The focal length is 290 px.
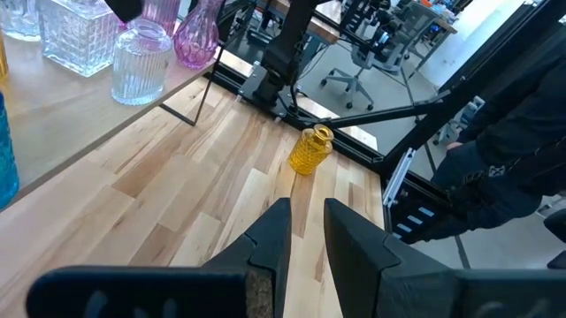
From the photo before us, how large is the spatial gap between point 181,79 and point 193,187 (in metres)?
0.170

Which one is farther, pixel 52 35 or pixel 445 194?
pixel 445 194

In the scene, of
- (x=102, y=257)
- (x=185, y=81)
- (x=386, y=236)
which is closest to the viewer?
(x=386, y=236)

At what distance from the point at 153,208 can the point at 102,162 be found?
104 millimetres

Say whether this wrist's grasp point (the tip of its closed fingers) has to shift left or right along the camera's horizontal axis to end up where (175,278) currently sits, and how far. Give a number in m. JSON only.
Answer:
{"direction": "left", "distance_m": 0.023}

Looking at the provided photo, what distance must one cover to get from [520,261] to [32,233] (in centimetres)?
350.6

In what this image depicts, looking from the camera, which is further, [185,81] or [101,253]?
[185,81]

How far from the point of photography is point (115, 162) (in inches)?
16.97

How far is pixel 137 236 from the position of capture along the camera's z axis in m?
0.373

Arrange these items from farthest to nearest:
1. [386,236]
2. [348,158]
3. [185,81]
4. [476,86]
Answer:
1. [348,158]
2. [476,86]
3. [185,81]
4. [386,236]

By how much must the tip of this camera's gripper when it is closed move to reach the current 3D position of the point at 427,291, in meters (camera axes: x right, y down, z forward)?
(0.012, 0.001, -0.065)

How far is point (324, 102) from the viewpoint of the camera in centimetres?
293.9

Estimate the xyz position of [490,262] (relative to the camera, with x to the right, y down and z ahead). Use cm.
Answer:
(173.3, 85.6, 239.0)

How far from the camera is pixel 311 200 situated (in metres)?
0.578

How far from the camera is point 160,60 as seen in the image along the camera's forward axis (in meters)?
0.308

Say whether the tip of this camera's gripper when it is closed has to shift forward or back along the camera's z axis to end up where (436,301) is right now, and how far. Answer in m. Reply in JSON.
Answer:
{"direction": "back", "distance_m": 0.067}

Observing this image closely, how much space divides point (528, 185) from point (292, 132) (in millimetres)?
583

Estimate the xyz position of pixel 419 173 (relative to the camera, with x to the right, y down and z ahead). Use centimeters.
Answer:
(135.3, 12.2, 286.6)

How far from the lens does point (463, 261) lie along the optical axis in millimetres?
2274

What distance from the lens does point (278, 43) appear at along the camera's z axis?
23.67 inches

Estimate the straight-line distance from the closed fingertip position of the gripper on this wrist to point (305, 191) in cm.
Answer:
48.2

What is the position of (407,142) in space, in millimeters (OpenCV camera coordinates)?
(298, -46, 696)

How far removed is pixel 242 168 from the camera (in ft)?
1.799

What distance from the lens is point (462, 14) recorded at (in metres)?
4.944

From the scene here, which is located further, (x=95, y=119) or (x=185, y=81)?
(x=185, y=81)

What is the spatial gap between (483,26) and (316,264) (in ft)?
19.098

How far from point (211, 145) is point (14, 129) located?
0.323 m
